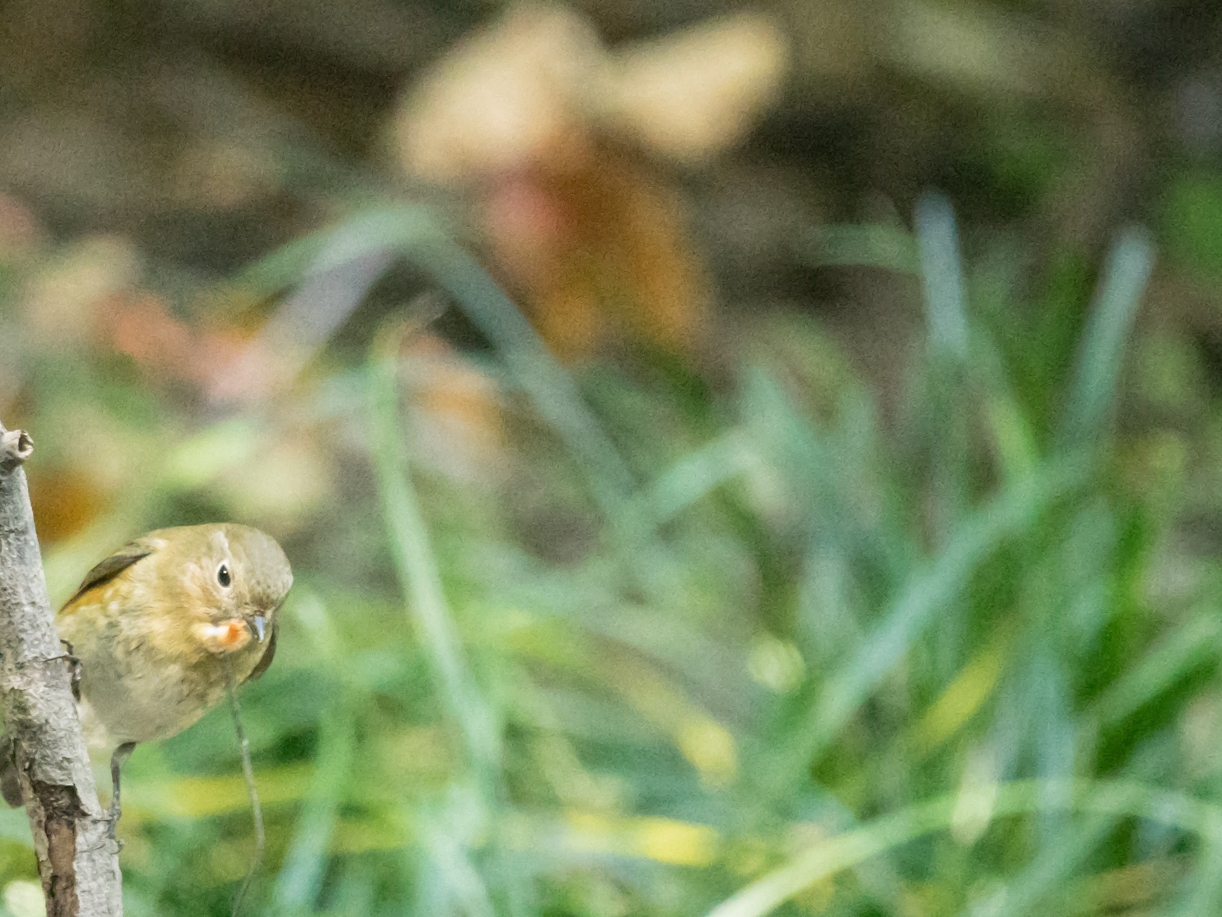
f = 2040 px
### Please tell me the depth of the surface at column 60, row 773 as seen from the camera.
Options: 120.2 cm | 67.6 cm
67.6 cm

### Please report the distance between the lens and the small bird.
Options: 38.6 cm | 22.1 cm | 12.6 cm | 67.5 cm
67.5 cm

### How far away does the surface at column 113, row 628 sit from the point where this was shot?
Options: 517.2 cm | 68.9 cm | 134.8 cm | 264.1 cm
68.9 cm

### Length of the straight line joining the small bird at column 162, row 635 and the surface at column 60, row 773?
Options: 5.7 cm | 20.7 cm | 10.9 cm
5.7 cm

